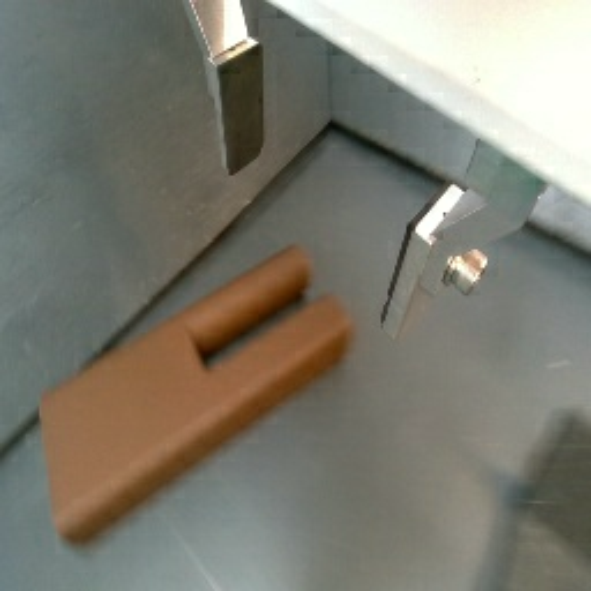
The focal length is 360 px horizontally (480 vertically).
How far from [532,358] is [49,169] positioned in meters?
0.282

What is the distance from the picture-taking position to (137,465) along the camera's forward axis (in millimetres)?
160

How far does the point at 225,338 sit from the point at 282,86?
16.8 cm

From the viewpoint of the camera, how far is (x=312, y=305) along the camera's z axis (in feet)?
0.648

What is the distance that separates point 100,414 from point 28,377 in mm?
52

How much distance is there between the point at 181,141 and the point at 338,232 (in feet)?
0.384

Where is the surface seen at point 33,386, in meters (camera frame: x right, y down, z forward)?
(-0.136, 0.035, 0.190)

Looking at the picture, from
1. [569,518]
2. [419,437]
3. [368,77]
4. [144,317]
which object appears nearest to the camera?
[569,518]

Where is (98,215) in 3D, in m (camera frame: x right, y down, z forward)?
(-0.112, -0.036, 0.211)

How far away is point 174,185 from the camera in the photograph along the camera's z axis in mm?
236

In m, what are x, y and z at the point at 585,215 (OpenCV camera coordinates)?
(0.192, -0.040, 0.232)

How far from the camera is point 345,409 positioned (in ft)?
0.636

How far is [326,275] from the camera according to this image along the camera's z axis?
241 mm

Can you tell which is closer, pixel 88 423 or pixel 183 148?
pixel 88 423

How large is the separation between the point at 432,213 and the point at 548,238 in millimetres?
191

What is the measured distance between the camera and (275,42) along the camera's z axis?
0.934 feet

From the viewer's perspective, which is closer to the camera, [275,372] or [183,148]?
[275,372]

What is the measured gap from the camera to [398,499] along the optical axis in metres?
0.170

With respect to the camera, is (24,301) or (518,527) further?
(24,301)

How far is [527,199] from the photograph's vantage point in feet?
0.294

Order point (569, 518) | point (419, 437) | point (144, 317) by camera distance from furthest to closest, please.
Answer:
1. point (144, 317)
2. point (419, 437)
3. point (569, 518)

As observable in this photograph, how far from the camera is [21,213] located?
190 mm

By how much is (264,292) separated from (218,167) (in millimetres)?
86
